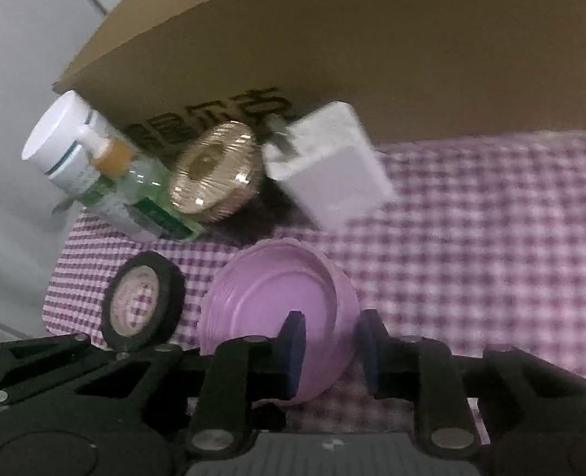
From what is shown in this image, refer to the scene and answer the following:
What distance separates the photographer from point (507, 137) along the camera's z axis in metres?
0.17

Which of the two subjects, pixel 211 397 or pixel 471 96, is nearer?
pixel 211 397

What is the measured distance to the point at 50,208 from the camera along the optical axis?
108.4 cm

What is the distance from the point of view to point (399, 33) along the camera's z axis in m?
0.14

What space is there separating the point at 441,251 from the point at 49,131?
0.20 meters

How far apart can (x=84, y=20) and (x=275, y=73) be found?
121.0 cm

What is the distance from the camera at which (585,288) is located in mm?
127

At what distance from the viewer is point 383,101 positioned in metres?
0.18

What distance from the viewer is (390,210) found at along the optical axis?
0.19 metres

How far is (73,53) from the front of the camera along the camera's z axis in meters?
1.03

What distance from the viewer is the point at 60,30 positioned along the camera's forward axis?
3.176ft

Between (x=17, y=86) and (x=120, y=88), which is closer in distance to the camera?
(x=120, y=88)

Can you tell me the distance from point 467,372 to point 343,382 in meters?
0.07

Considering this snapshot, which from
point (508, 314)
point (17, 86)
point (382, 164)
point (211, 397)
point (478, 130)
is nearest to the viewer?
point (211, 397)

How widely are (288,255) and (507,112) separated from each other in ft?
0.38

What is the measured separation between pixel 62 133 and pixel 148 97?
54 millimetres

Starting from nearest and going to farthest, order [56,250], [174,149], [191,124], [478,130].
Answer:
1. [478,130]
2. [191,124]
3. [174,149]
4. [56,250]

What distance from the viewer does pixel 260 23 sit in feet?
0.50

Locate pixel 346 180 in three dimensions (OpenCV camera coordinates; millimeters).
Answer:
(22, -24, 170)

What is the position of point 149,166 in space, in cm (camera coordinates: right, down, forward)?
(-7.5, -3.6, 20.4)

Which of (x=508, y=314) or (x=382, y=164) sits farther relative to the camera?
(x=382, y=164)

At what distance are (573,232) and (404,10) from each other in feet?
0.36

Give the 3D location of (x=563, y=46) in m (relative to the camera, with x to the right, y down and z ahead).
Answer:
(0.100, -0.072, 0.118)
